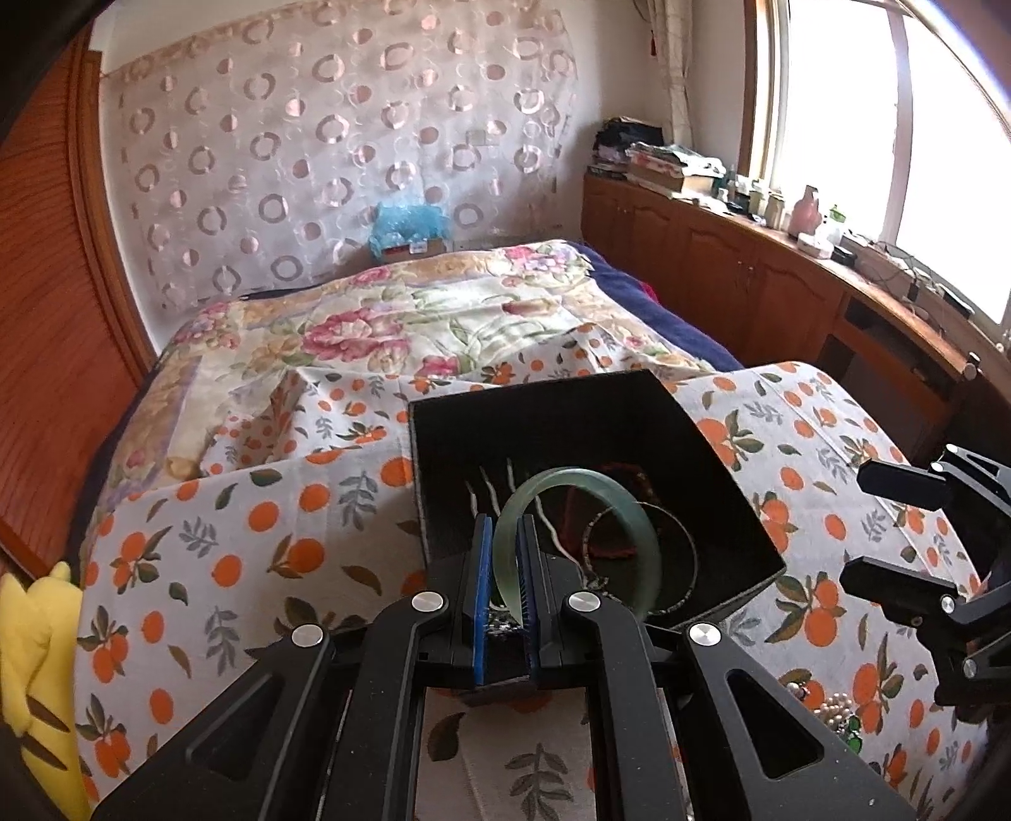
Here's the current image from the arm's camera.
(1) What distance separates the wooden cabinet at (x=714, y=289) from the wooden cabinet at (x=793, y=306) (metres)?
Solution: 0.379
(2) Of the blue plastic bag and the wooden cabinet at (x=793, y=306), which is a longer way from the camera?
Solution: blue plastic bag
